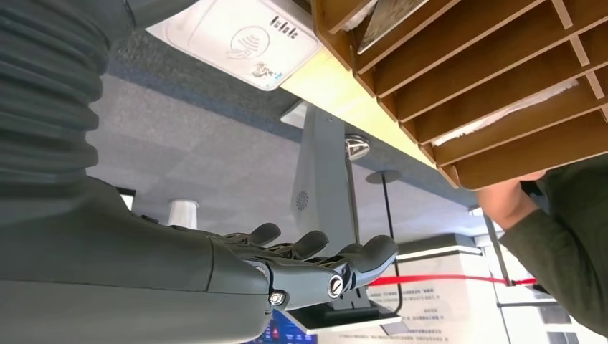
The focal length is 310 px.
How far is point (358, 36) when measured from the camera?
0.680ft

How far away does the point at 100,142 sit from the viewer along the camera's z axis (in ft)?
6.15

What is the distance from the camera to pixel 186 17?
215 mm

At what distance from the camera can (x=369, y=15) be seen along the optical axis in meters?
0.20
